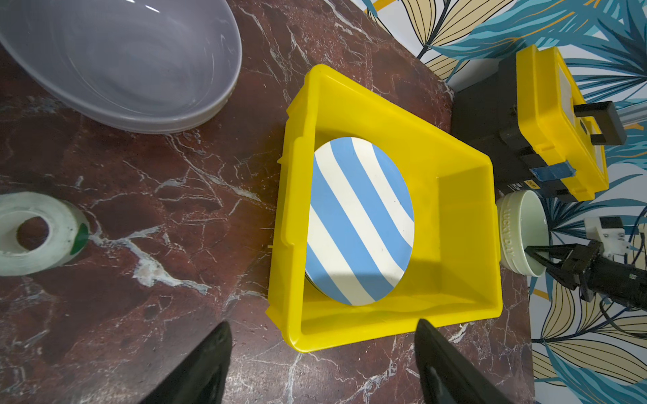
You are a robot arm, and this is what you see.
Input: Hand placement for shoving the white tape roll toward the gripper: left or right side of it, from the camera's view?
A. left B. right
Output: A
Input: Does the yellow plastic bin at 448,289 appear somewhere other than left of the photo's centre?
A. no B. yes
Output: B
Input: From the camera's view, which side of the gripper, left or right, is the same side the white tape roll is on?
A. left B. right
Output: A
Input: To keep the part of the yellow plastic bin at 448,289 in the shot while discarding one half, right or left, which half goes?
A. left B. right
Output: A
